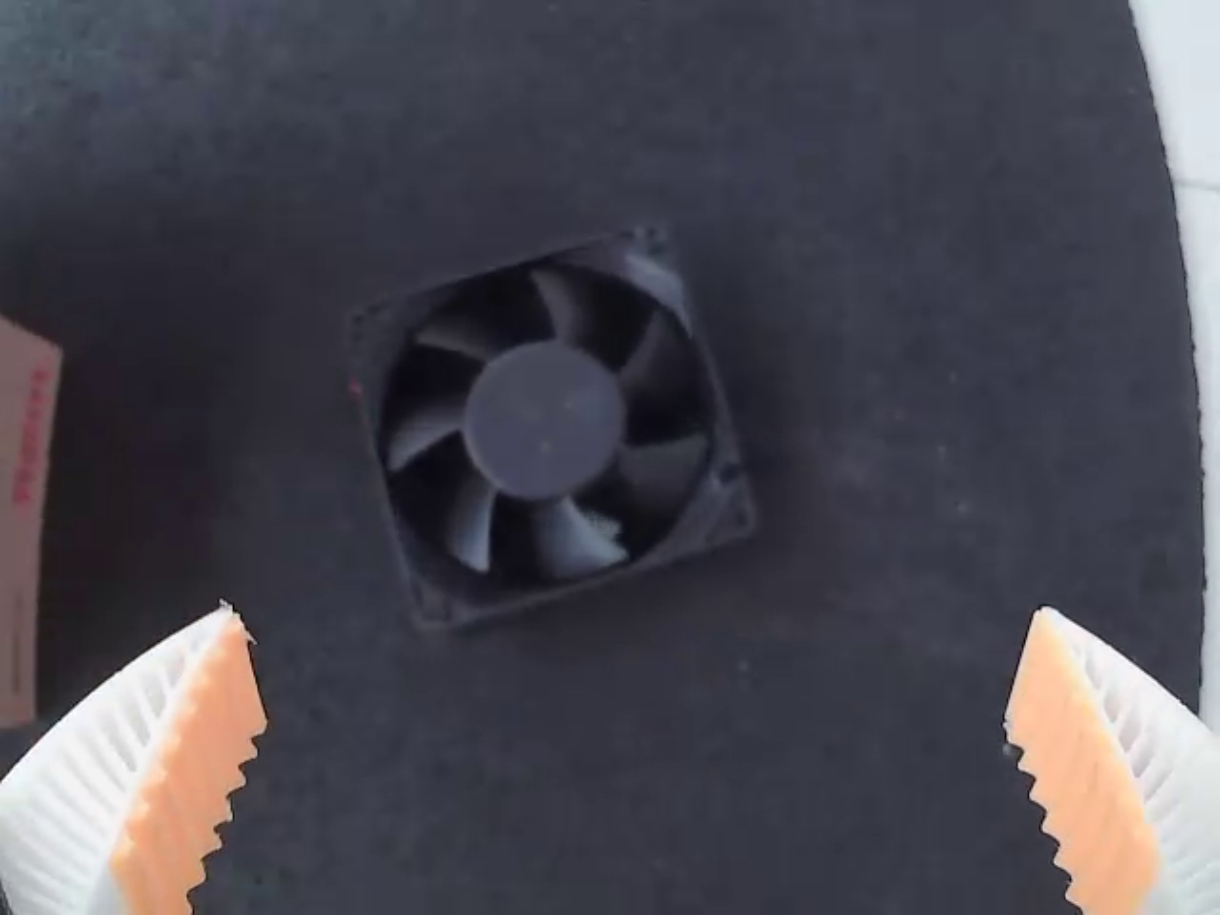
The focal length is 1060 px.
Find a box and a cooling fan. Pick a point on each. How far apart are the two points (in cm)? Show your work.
Box: pixel (27, 357), depth ≈ 27.5 cm
Cooling fan: pixel (557, 452), depth ≈ 27.5 cm
Gap across the image ≈ 17.1 cm
Depth gap = 27.5 - 27.5 = 0.0 cm
Total distance = √(gap across the image² + depth gap²) = √(17.1² + 0.0²) = 17.1 cm
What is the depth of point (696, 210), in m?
0.32
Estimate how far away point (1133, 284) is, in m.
0.32
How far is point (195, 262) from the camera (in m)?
0.31
